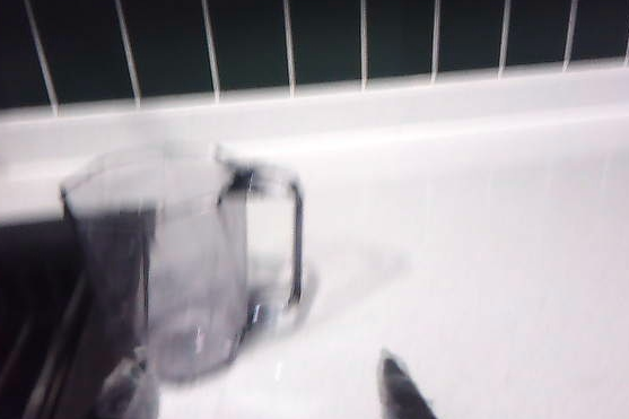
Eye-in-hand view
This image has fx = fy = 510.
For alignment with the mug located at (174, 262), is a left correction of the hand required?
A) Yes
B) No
A)

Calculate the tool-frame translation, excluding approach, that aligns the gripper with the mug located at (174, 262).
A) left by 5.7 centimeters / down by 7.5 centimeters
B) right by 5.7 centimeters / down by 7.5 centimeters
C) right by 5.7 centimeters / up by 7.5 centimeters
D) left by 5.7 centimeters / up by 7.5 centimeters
A)

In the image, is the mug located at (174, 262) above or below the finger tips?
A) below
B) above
B)

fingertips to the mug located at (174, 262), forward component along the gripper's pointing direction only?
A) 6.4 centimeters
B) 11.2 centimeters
B)

